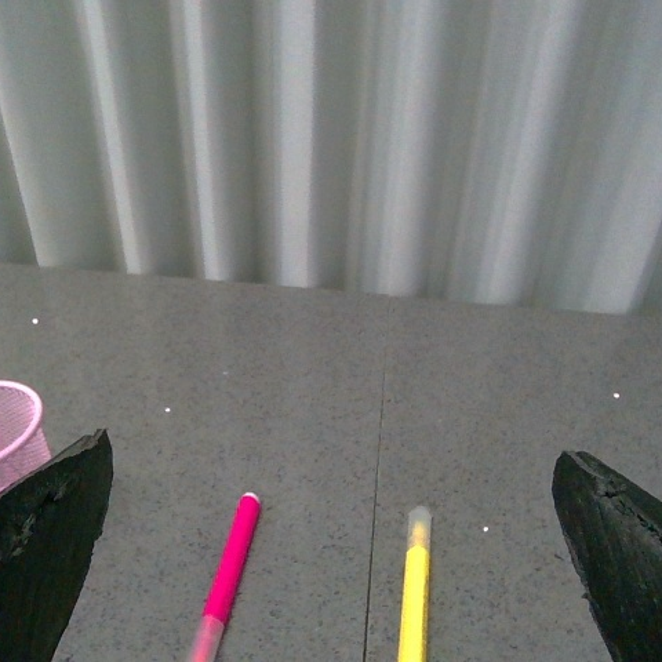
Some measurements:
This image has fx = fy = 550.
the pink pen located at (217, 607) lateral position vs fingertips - Left by 5.1 centimeters
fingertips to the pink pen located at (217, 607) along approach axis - 12.4 centimeters
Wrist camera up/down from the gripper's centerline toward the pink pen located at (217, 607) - Down
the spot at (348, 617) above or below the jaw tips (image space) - Below
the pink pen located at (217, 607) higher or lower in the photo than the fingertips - Lower
